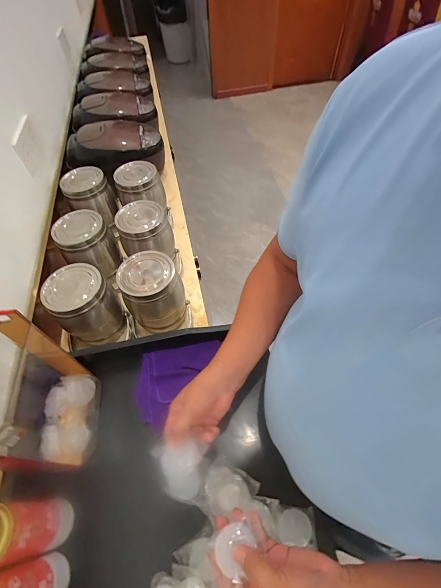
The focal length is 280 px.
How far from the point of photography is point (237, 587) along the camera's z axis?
1.016 feet

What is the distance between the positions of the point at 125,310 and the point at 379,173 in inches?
26.01

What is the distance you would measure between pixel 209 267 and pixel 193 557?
159.0cm

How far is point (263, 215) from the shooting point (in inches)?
86.31

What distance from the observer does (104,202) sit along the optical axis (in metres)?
0.882

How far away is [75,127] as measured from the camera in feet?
3.620

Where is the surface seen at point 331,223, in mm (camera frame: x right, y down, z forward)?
(97, -62, 244)

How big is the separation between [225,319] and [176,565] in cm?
130.8

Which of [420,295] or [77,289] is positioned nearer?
[420,295]

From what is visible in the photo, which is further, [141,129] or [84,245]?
[141,129]

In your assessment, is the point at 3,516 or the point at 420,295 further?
the point at 3,516

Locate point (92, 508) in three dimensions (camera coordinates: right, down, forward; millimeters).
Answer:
(-245, 409, 533)

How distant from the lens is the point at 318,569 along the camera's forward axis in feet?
1.002

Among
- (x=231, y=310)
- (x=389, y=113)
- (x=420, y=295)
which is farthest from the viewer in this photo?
(x=231, y=310)

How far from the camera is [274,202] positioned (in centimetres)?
225.0

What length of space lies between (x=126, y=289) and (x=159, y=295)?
7.1cm

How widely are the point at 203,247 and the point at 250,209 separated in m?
0.562

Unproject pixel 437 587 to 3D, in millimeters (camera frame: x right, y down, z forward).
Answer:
(213, 289, 276)

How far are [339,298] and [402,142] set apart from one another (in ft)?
0.402

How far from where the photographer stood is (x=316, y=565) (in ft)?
1.019

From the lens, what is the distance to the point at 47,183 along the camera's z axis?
850 mm

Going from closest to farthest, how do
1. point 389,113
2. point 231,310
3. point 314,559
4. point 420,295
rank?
1. point 420,295
2. point 389,113
3. point 314,559
4. point 231,310

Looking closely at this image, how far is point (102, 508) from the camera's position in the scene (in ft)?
1.766
